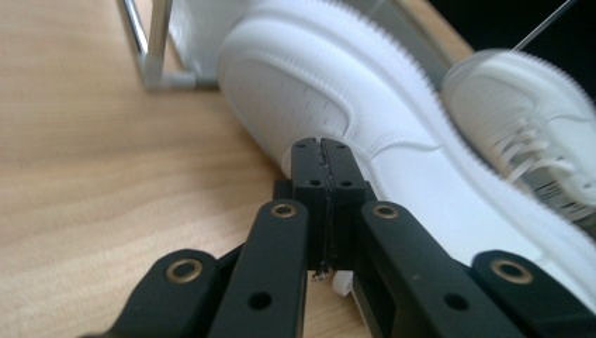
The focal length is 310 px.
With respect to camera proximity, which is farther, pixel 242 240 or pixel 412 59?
pixel 412 59

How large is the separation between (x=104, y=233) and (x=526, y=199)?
0.227 meters

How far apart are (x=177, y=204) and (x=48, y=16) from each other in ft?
0.549

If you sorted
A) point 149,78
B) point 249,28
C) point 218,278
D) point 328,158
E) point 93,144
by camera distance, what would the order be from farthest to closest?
point 149,78, point 93,144, point 249,28, point 328,158, point 218,278

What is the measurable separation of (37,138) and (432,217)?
0.684ft

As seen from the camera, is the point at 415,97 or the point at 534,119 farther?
the point at 534,119

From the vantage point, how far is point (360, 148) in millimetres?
146

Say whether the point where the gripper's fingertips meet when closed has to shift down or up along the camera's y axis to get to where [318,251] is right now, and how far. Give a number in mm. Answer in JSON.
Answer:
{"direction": "down", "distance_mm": 28}

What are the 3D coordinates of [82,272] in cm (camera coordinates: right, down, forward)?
(-10.0, 4.8, 14.0)

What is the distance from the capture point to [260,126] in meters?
0.179

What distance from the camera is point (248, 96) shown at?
171 millimetres

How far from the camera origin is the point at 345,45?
15.0cm

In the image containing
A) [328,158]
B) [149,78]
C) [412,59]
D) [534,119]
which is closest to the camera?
[328,158]

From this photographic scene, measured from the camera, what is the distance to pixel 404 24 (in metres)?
0.517

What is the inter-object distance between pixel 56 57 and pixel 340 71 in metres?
0.186

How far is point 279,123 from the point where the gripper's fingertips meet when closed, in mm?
65

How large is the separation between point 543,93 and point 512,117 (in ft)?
0.117

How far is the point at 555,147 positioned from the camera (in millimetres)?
295

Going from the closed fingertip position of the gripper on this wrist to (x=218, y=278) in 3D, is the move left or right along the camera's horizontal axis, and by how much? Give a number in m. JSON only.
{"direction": "left", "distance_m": 0.021}

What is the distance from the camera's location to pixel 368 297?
7.5cm

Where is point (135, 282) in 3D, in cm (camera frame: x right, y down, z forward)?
(-7.9, 5.5, 14.8)

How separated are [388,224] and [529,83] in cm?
34.3

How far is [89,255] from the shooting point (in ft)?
0.476

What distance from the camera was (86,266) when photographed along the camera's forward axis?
0.467 ft

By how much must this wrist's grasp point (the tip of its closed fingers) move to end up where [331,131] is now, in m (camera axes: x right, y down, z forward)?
(0.012, -0.014, 0.043)

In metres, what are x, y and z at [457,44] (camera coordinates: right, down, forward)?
(0.320, -0.251, 0.609)

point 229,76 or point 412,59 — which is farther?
point 412,59
